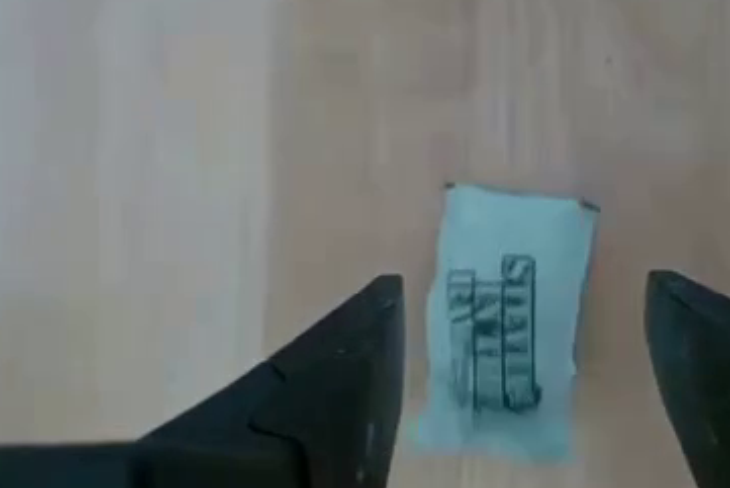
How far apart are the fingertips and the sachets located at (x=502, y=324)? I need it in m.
0.022 meters
